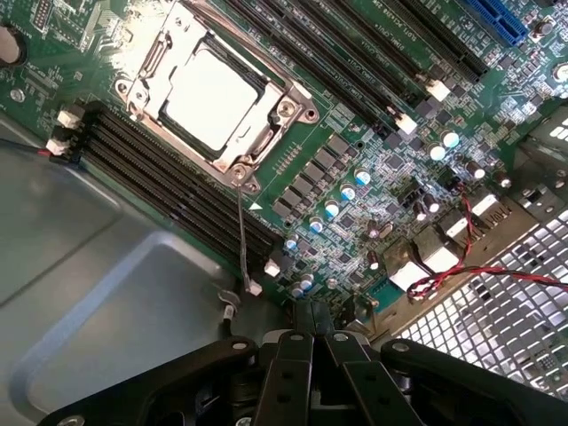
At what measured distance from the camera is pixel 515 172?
191mm

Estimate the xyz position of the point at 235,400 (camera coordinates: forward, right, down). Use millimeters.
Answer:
(100, -14, 53)

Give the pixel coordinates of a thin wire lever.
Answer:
[242,231]

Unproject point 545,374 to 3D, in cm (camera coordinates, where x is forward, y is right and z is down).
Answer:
(12.7, 9.6, 5.8)

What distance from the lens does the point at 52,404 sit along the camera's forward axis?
5.23 inches

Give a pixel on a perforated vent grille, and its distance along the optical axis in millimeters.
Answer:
(497, 329), 153 millimeters

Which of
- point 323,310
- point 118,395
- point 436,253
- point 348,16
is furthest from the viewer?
point 436,253

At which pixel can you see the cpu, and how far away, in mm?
(209, 93), 189 mm

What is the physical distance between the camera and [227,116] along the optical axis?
192 millimetres

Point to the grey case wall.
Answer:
[106,293]

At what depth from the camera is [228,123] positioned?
0.194 m

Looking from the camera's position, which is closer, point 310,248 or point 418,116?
point 418,116

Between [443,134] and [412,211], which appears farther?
[412,211]

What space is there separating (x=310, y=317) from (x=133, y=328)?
0.099 m

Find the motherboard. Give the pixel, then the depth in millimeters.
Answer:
(355, 194), 210 millimeters

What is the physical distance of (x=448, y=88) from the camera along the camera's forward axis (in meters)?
0.177

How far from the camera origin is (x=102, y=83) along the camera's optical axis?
202 millimetres

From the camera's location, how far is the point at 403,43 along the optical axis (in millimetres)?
172

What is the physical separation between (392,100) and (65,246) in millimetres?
188

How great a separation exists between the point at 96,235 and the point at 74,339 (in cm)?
6.5

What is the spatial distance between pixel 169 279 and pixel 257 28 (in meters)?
0.152

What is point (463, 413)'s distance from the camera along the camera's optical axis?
85 mm

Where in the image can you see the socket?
(297, 112)
